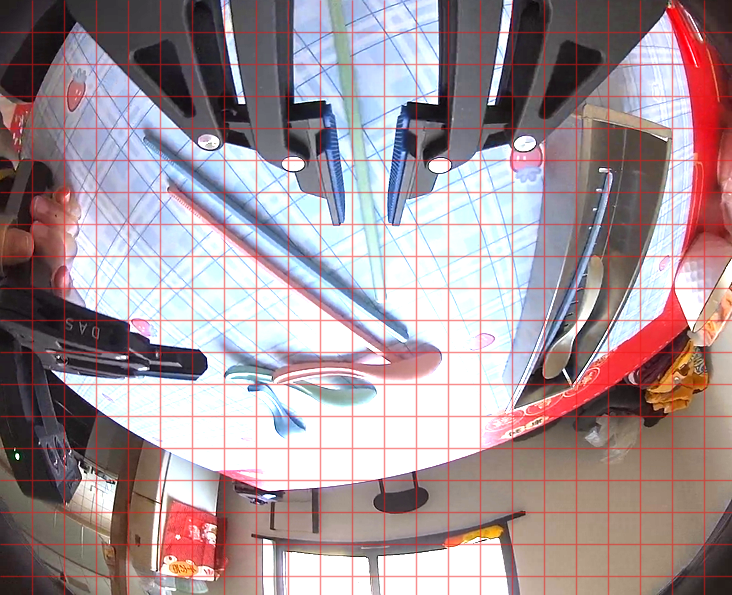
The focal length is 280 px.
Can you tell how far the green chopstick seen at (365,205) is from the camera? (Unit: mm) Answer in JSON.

{"answer_mm": 147}

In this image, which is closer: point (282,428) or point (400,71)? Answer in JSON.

{"answer": "point (400,71)"}

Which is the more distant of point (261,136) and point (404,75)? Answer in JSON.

{"answer": "point (404,75)"}

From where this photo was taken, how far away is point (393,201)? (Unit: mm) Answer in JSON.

{"answer_mm": 102}

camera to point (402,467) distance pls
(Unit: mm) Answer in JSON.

{"answer_mm": 493}

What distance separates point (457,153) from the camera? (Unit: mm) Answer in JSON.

{"answer_mm": 71}

